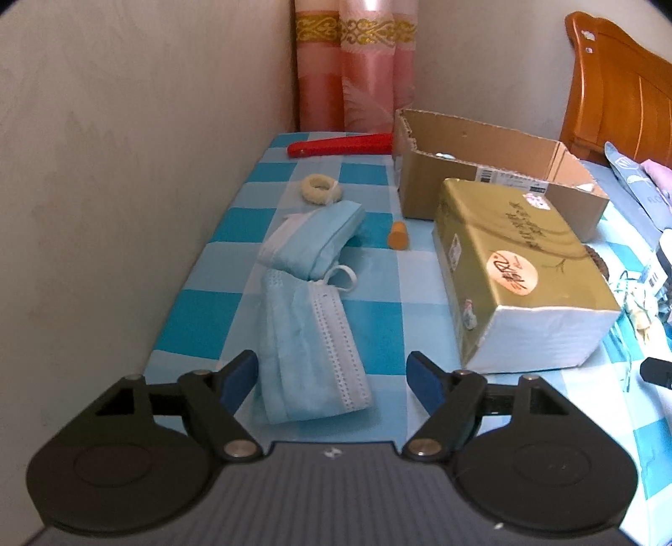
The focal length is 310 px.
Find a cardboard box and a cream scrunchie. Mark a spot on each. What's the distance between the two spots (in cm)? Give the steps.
Cardboard box: at (530, 302), depth: about 12.9 cm
Cream scrunchie: at (318, 188), depth: about 32.1 cm
Difference across the image: about 15.5 cm
Depth difference = 32.1 - 12.9 = 19.2 cm
Total distance = sqrt(difference across the image^2 + depth difference^2) = sqrt(15.5^2 + 19.2^2) = 24.7 cm
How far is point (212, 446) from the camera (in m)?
0.060
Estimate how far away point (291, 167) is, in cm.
36.8
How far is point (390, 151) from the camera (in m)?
0.397
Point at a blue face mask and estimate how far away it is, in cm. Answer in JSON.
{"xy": [309, 241], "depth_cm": 20.3}
